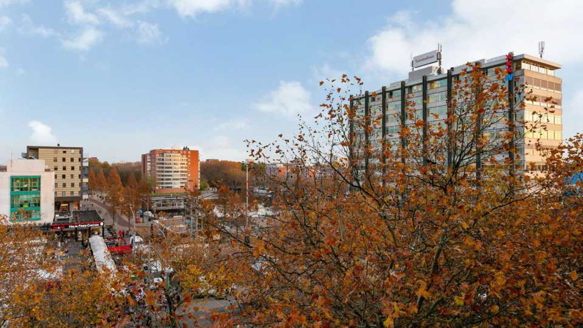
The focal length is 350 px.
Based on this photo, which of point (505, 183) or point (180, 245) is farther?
point (180, 245)

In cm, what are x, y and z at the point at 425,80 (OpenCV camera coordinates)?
(1662, -1039, 4366)

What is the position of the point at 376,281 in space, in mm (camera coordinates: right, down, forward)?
(1392, 1913, 5766)

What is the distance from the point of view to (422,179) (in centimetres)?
770

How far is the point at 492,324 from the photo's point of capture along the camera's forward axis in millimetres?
6285

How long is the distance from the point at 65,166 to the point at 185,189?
225ft

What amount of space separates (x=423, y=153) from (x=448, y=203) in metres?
1.88

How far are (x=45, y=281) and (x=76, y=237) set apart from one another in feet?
98.4

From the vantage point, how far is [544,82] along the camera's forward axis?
3869cm

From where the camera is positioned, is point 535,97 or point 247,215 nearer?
point 535,97

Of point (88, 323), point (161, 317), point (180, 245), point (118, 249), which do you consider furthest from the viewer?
point (118, 249)

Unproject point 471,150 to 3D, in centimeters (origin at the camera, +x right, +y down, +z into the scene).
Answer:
(374, -28, 732)

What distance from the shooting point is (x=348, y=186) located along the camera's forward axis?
13047mm

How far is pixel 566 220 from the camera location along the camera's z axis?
349 inches

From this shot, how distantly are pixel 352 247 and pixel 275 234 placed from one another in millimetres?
5691

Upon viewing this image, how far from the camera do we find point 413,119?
884 cm

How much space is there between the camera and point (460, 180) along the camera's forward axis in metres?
6.57

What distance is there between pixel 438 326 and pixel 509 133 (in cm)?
392

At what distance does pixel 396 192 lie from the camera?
755 cm

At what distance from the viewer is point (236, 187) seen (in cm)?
3231

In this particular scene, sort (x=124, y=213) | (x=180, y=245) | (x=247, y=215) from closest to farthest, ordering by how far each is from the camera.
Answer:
(x=247, y=215)
(x=180, y=245)
(x=124, y=213)

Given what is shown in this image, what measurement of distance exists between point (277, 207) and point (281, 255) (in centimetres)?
670

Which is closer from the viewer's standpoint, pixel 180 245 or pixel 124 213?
pixel 180 245
